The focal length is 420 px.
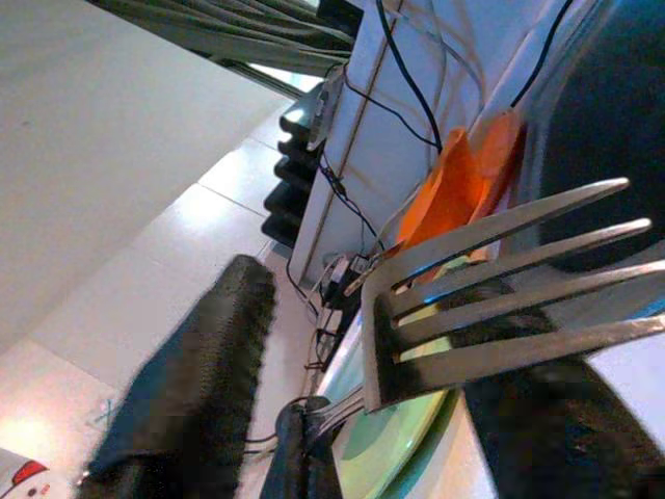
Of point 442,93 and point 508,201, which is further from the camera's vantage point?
point 442,93

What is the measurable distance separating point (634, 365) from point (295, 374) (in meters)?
0.800

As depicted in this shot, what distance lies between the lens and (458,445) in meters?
0.233

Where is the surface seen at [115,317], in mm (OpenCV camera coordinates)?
(-467, 159, 893)

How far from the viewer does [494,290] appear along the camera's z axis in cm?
8.4

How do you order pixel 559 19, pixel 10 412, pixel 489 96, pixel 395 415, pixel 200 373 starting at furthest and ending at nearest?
pixel 10 412 → pixel 489 96 → pixel 559 19 → pixel 395 415 → pixel 200 373

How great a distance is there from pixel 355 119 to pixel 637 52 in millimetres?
358

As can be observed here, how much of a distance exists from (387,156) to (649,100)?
0.355 metres

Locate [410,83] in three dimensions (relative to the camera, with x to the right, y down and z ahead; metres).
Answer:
(0.095, -0.194, 0.501)

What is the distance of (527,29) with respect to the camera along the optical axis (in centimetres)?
49.3

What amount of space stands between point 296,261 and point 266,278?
0.868 meters

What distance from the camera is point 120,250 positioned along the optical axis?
3.207 feet

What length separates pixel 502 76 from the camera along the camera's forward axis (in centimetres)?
53.4

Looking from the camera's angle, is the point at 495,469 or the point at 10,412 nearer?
the point at 495,469

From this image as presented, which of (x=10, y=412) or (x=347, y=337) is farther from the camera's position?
(x=10, y=412)

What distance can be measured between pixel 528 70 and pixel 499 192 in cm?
20.8

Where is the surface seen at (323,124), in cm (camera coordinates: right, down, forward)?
(-1.3, -18.3, 63.7)

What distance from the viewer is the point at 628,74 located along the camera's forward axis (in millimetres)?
385

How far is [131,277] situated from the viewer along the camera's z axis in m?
0.947

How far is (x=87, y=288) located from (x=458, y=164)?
84.4cm

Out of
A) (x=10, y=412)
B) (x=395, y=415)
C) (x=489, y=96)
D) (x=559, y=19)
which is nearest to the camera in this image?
(x=395, y=415)

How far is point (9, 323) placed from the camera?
0.848m

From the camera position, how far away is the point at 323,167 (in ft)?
2.359
